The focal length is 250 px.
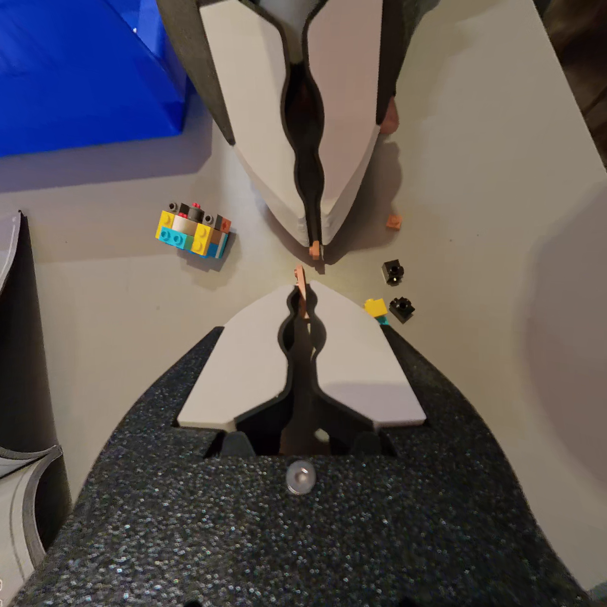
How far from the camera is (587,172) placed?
0.15m

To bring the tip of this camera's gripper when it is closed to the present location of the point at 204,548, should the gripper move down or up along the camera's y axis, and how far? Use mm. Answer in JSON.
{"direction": "down", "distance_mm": 49}

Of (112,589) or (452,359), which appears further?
(452,359)

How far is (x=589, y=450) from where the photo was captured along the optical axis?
118mm

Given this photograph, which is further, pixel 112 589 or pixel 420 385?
pixel 420 385

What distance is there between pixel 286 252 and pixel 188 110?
139 millimetres

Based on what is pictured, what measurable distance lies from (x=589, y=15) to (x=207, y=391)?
32.7 cm

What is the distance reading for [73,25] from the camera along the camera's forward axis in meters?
0.12

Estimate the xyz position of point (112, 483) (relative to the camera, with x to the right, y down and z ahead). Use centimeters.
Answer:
(-3.9, 3.7, 5.2)

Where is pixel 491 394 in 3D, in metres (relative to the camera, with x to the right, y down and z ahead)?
(0.094, 0.046, 0.128)

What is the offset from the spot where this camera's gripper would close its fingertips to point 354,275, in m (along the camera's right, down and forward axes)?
(0.031, -0.007, 0.005)

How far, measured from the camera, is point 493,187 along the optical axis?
15.1cm

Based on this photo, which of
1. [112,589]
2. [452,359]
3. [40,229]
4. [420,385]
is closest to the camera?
[112,589]

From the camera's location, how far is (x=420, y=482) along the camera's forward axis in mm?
49

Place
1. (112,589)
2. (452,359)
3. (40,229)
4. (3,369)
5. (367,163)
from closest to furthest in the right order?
(112,589) < (367,163) < (452,359) < (3,369) < (40,229)

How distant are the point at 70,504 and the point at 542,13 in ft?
1.53

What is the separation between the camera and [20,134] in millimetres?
176

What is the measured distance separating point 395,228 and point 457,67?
0.415 ft

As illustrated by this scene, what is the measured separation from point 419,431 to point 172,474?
0.182 feet

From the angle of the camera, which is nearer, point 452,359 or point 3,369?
point 452,359

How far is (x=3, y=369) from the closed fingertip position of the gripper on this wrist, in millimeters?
194

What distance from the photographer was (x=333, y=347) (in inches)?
3.37

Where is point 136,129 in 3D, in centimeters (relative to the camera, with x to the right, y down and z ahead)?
(-11.6, -12.0, 17.6)

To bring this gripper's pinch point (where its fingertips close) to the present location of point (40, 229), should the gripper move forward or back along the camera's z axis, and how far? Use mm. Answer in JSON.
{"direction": "forward", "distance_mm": 35}

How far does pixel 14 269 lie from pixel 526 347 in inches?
12.57

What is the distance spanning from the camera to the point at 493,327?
0.441ft

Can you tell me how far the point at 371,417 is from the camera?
0.06 m
